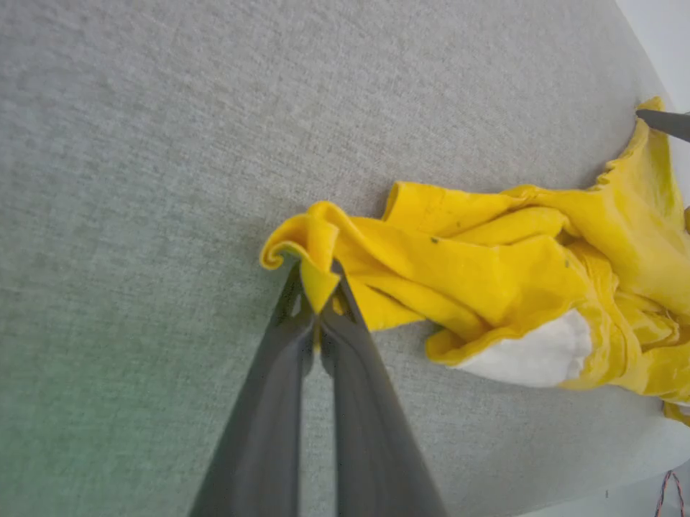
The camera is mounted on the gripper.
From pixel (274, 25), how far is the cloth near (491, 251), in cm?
10.0 centimeters
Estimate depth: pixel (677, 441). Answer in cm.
36.8 centimeters
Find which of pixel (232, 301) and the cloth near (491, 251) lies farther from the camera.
the cloth near (491, 251)
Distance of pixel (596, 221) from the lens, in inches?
6.6 inches
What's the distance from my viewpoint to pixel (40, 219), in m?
0.070 meters
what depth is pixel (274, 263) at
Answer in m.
0.098 meters
